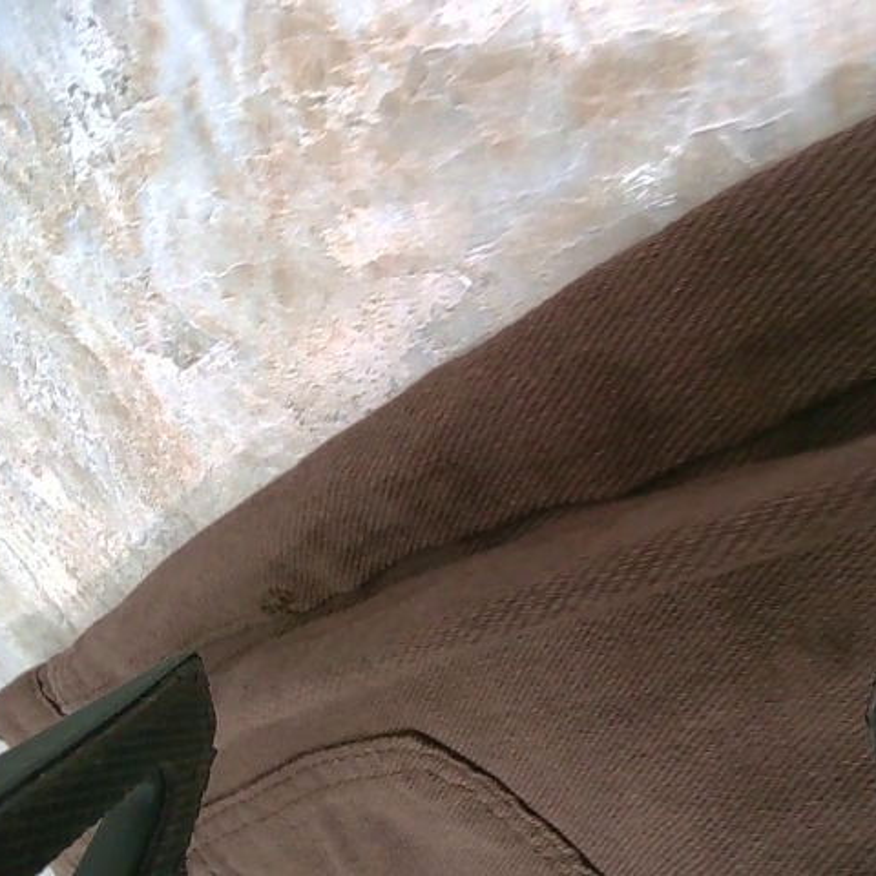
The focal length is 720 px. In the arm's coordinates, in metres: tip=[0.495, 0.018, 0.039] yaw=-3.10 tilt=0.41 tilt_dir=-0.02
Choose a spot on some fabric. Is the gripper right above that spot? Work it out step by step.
Fabric: pixel (769, 400)
Where the gripper would land: (578, 627)
Gap right in the picture ≈ 0.022 m
Gap up in the picture ≈ 0.036 m
Picture right, in the arm's axes = (cos(yaw), sin(yaw)) = (cos(-3.10), sin(-3.10)) = (-0.999, -0.042)
Picture up, in the arm's axes = (-sin(yaw), cos(yaw)) = (0.042, -0.999)
Move = gap right · picture right + gap up · picture up = 0.022 · (-0.999, -0.042) + 0.036 · (0.042, -0.999) = (-0.020, -0.037) m
Goal = tip + move = (0.495, 0.018) + (-0.020, -0.037) = (0.475, -0.019) m
Distance to move = √((-0.020)² + (-0.037)²) = 0.042 m
Lined up (within 0.02 m)? 0.042 ≥ 0.02, so no
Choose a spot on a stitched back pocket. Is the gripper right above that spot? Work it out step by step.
Stitched back pocket: pixel (391, 803)
Where the gripper would land: (578, 627)
Gap right in the picture ≈ -0.047 m
Gap up in the picture ≈ -0.070 m
Picture right, in the arm's axes = (cos(yaw), sin(yaw)) = (cos(-3.10), sin(-3.10)) = (-0.999, -0.042)
Picture up, in the arm's axes = (-sin(yaw), cos(yaw)) = (0.042, -0.999)
Move = gap right · picture right + gap up · picture up = -0.047 · (-0.999, -0.042) + (-0.070) · (0.042, -0.999) = (0.044, 0.072) m
Goal = tip + move = (0.495, 0.018) + (0.044, 0.072) = (0.539, 0.090) m
Distance to move = √(0.044² + 0.072²) = 0.084 m
Lined up (within 0.02 m)? 0.084 ≥ 0.02, so no
